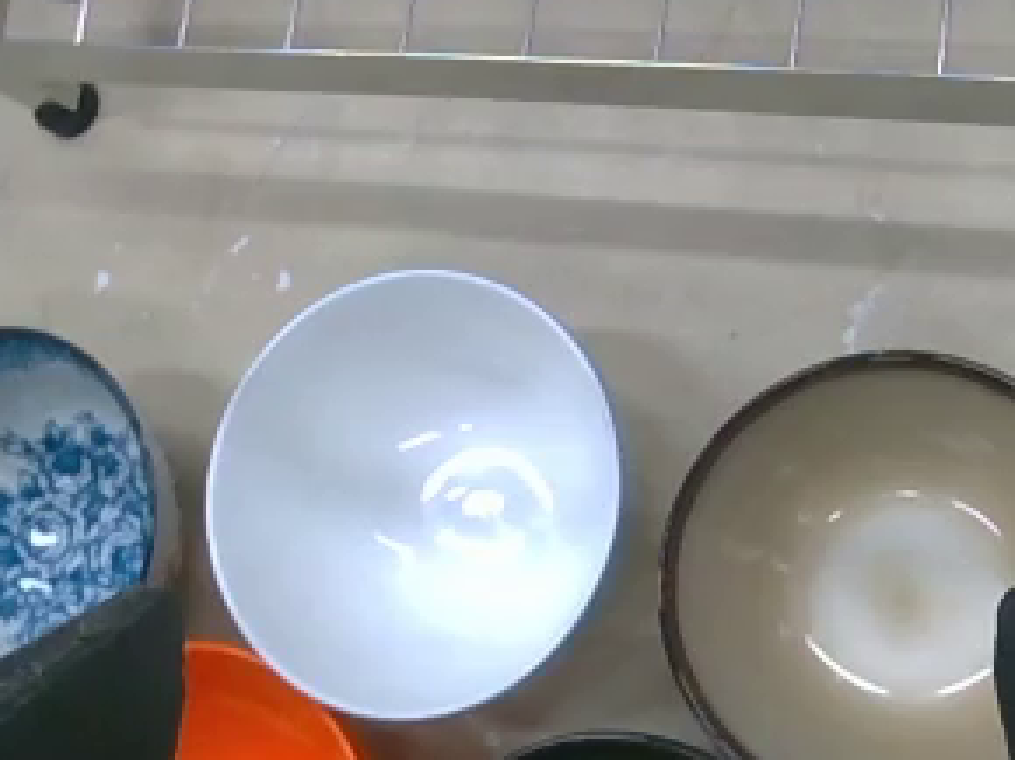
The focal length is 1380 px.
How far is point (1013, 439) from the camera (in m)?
0.334
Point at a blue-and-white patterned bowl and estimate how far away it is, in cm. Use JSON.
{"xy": [1, 502], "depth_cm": 45.5}
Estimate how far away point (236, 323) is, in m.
0.457
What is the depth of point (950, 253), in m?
0.390
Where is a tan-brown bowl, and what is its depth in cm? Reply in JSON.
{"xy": [859, 520], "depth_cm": 37.3}
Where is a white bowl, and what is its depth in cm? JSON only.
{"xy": [414, 471], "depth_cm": 42.6}
